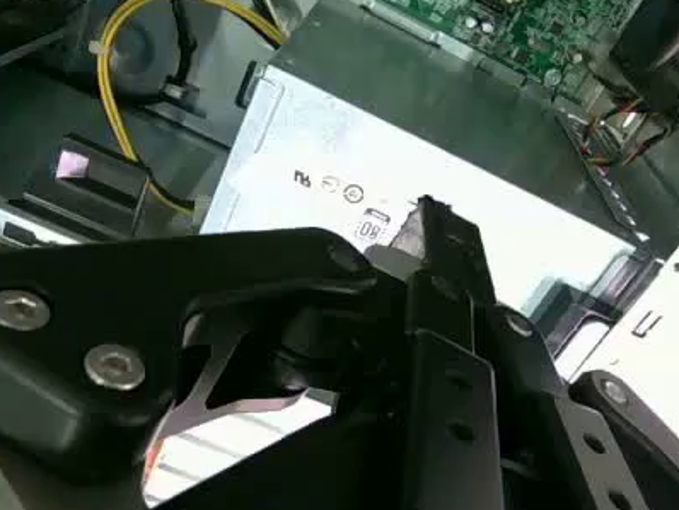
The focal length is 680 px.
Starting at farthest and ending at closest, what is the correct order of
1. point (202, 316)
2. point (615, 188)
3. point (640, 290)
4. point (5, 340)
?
1. point (615, 188)
2. point (640, 290)
3. point (202, 316)
4. point (5, 340)

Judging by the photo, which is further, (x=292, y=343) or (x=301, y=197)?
(x=301, y=197)

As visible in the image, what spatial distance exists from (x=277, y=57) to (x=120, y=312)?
0.481ft

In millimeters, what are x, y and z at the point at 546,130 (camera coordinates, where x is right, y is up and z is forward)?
(93, 56, 298)

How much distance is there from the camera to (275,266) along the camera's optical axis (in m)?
0.108

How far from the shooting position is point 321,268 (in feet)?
0.373

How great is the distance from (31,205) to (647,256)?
0.679ft

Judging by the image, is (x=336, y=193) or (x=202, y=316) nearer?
(x=202, y=316)

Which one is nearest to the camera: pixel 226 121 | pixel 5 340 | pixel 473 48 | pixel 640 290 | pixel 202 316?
pixel 5 340

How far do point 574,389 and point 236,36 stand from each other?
0.941ft

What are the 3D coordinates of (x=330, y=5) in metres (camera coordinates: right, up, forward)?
(-0.004, 0.112, 0.311)

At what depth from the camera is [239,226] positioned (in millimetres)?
232

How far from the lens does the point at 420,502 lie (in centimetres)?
6.9

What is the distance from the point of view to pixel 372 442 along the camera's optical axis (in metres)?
0.086

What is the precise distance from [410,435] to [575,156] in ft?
0.762

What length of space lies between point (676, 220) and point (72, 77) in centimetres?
30.0

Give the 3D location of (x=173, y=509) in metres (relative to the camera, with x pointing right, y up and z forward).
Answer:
(-0.016, -0.025, 0.067)

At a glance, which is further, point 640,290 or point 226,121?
point 226,121

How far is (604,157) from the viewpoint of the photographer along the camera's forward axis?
0.927ft

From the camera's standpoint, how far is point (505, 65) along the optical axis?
33.6 centimetres

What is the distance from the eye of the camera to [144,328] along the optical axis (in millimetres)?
84

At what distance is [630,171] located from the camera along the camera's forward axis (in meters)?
0.281

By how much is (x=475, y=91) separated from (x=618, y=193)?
0.261ft
